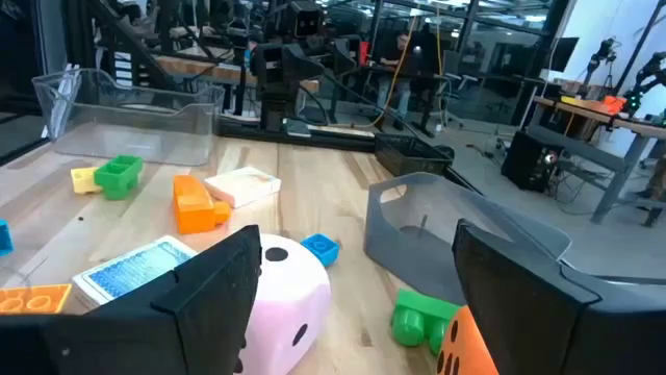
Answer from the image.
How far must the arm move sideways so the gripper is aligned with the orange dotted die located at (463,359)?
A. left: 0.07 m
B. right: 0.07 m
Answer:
B
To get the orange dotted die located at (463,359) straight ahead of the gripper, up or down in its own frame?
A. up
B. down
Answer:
B
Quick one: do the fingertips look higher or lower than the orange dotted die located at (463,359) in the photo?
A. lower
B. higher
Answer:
B
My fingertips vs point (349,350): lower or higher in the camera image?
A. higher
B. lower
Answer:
A
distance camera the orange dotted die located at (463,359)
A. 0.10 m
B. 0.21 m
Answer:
B
